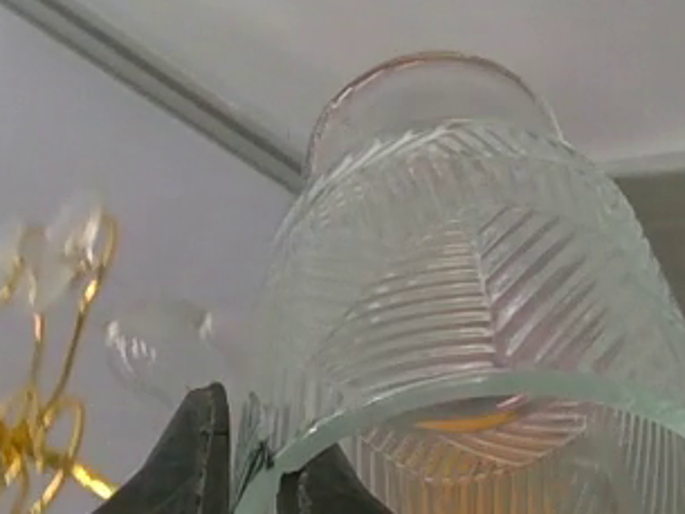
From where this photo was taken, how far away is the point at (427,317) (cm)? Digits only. 12.4
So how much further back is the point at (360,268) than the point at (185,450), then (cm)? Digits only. 2.1
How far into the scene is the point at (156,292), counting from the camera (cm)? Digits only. 87.6
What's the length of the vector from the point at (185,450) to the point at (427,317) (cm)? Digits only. 3.5
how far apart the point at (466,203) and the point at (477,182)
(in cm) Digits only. 0.5
